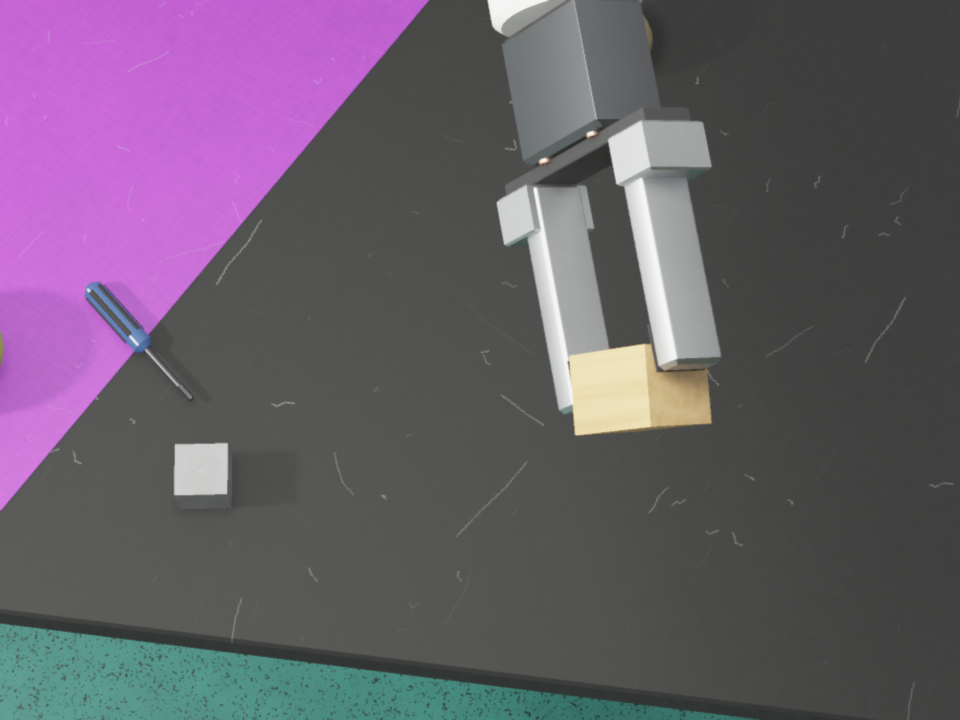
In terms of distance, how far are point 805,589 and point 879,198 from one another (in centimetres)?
22.3

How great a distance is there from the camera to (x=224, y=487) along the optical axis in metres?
1.492

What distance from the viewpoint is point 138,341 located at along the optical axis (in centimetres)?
153.3

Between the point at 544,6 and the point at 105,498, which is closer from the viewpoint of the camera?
the point at 544,6

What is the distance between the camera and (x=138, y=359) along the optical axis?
1.543 meters

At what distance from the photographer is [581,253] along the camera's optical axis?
119.2 centimetres

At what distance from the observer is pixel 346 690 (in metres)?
2.353

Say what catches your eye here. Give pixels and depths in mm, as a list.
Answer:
- cube [203,476]: 1494 mm
- block [634,393]: 1131 mm

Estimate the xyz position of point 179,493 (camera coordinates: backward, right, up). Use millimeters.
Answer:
(-1491, -155, -69)

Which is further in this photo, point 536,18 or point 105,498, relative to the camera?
point 105,498

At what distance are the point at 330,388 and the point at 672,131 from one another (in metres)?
0.449

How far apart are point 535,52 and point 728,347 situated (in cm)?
40.2

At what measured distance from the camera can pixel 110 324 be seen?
5.052 ft

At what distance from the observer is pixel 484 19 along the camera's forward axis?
160.5 centimetres

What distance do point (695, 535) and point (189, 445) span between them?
0.877 ft

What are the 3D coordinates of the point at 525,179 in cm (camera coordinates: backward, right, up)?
(-119.4, 1.9, 7.4)

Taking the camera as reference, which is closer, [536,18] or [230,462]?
[536,18]

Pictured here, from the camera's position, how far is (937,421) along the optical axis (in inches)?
60.25
